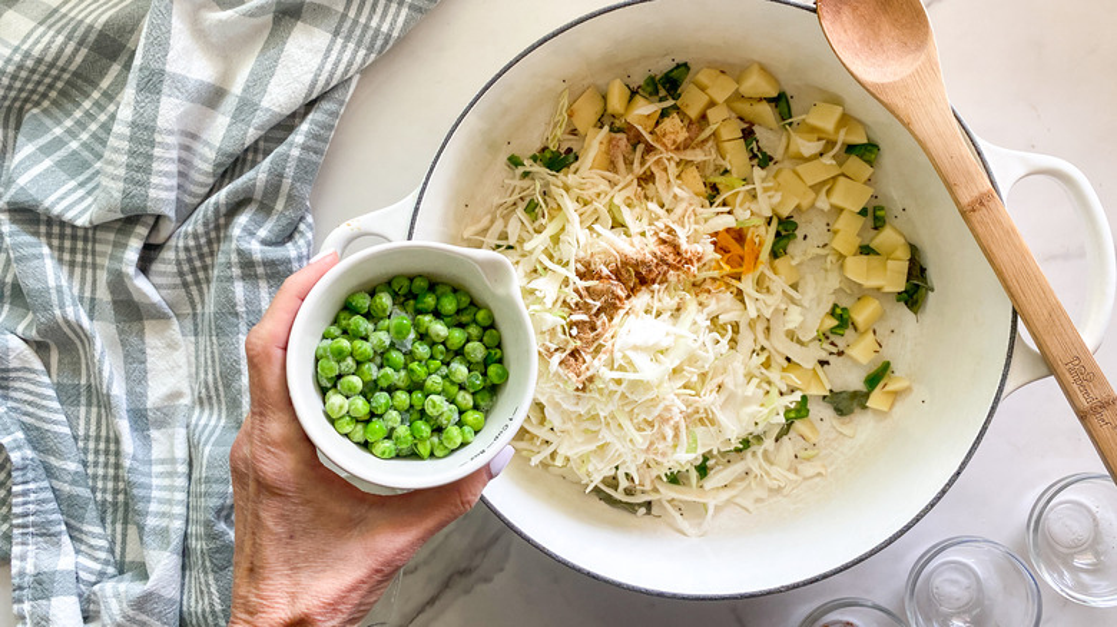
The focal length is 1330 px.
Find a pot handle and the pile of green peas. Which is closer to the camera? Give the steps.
Pot handle: at (374, 225), depth ≈ 61.3 cm
Pile of green peas: at (410, 368), depth ≈ 54.5 cm
Comparison: 54.5 < 61.3
Closer: pile of green peas
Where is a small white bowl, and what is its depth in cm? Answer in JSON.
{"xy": [430, 265], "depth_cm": 56.7}
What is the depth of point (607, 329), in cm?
62.5
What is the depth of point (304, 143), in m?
0.68
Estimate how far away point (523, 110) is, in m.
0.67
